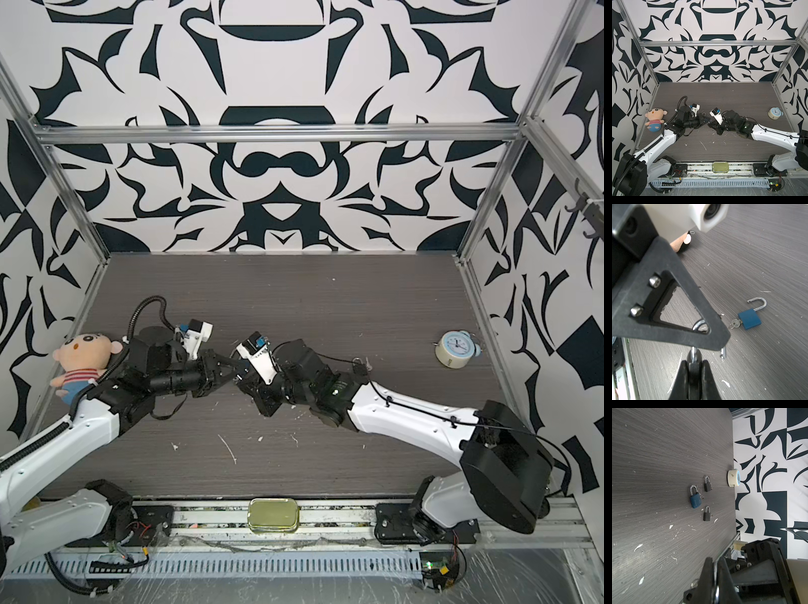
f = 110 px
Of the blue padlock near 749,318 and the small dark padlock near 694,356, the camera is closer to the small dark padlock.
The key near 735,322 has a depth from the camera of 0.27m.
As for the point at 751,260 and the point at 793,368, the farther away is the point at 751,260.
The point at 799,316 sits 0.26m from the camera.
